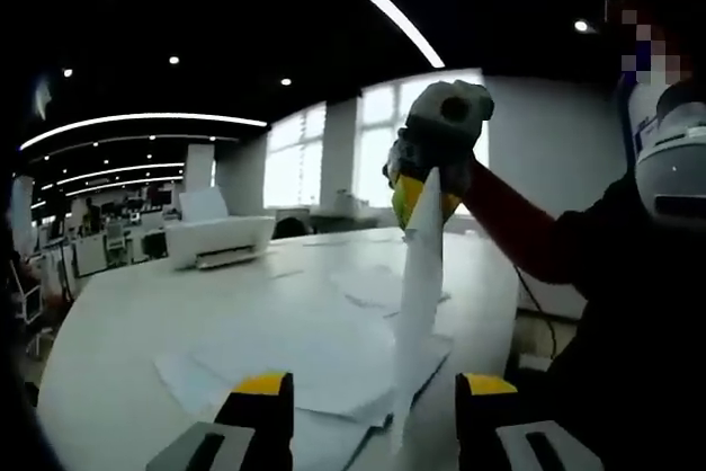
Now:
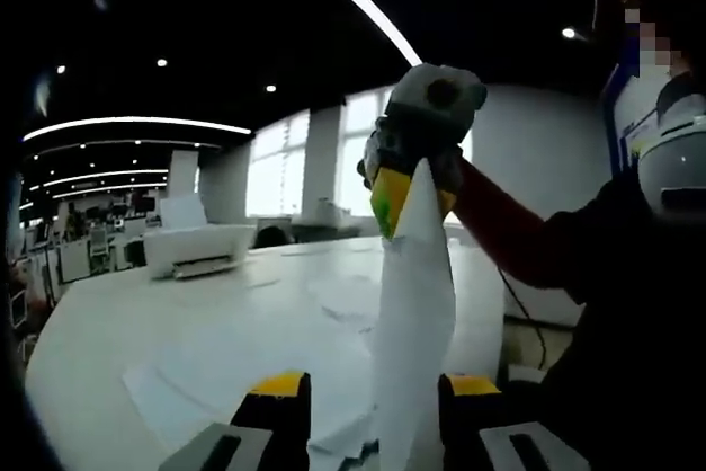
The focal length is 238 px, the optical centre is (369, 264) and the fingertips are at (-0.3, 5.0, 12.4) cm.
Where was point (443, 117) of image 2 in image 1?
[455, 129]
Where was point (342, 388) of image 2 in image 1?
[366, 368]
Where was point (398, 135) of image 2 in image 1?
[416, 147]
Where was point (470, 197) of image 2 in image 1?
[483, 198]
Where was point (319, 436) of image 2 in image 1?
[344, 407]
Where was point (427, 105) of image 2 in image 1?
[442, 119]
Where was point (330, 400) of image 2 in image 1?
[354, 378]
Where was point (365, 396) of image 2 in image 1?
[388, 374]
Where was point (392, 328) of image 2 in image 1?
[411, 317]
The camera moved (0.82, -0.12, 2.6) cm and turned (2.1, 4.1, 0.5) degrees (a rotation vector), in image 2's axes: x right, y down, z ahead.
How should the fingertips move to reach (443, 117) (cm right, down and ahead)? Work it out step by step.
In image 1: (455, 129)
Lens distortion: too large to triangulate
Depth ≈ 17.0 cm
Right of the camera ≈ 6.4 cm
Down from the camera ≈ -12.7 cm
Offset = (right, down, depth) − fingertips = (6.4, -12.7, 17.0) − (-0.3, 5.0, 12.4) = (6.7, -17.7, 4.6) cm
Is that point where the fingertips would close? no
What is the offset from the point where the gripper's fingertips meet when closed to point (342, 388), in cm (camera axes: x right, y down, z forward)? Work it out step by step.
In image 1: (366, 368)
Lens distortion: small
With the camera's turn undone = (366, 368) rotated by (-2.1, -4.1, -0.5) degrees = (350, 379)
Shift in y = 379 − 388 = -9 px, too small to triangulate
Depth ≈ 23.4 cm
Right of the camera ≈ -2.9 cm
Down from the camera ≈ 13.5 cm
Offset = (right, down, depth) − fingertips = (-2.9, 13.5, 23.4) − (-0.3, 5.0, 12.4) = (-2.6, 8.5, 11.0) cm
Is that point where the fingertips would close? no
